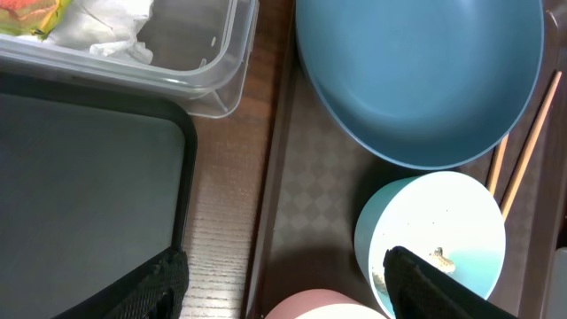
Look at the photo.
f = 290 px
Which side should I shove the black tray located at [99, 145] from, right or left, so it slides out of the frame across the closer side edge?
right

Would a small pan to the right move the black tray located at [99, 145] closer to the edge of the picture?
yes

